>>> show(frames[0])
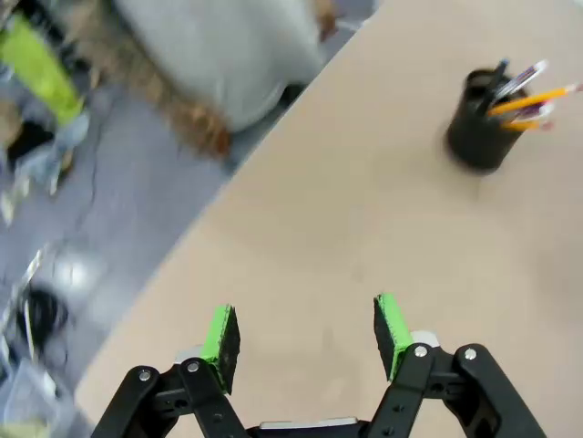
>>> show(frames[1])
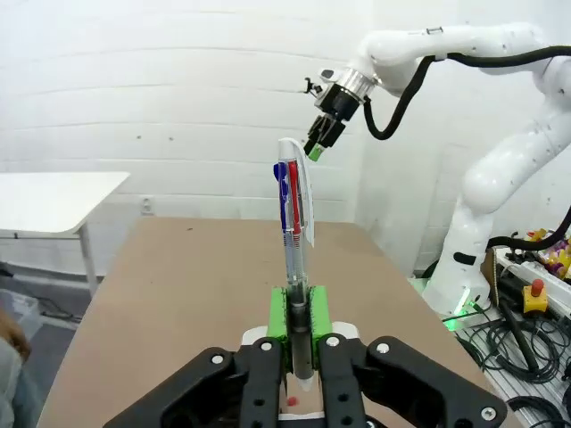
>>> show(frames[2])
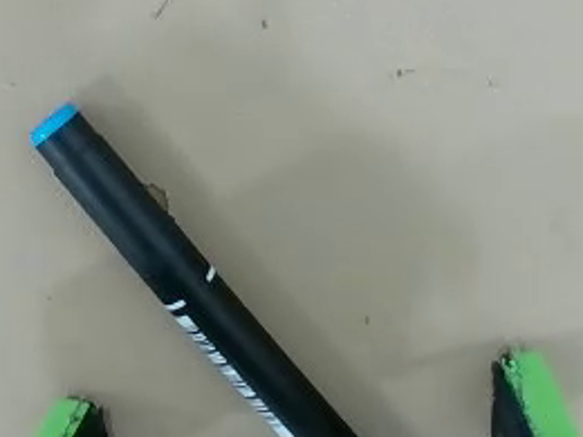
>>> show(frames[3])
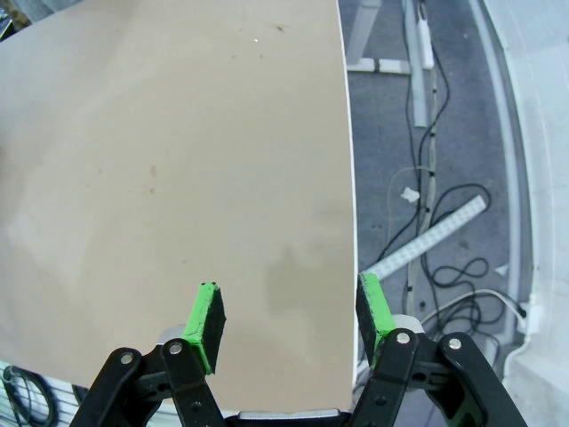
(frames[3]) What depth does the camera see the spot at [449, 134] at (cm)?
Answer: 118.7 centimeters
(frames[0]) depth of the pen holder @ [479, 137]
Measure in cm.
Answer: 29.3 centimeters
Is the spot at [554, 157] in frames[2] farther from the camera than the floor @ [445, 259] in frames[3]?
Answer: no
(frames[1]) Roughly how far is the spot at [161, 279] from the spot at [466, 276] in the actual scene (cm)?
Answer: 67.0 centimeters
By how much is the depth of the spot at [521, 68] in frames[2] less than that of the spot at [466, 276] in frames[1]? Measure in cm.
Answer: 55.5 centimeters
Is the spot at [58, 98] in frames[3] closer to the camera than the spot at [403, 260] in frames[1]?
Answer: yes
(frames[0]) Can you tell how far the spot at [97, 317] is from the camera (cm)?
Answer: 131.2 centimeters
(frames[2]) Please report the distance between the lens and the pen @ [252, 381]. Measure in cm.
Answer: 13.6 centimeters
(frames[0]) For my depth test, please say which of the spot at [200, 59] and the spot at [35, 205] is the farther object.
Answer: the spot at [35, 205]
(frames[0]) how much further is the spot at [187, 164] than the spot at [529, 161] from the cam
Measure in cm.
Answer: 113.4 centimeters
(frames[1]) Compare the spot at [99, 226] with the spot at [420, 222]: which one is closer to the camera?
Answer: the spot at [99, 226]
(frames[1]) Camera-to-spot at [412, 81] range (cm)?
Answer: 55.1 centimeters
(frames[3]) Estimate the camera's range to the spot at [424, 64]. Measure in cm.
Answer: 117.9 centimeters
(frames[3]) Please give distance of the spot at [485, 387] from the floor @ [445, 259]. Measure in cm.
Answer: 125.3 centimeters
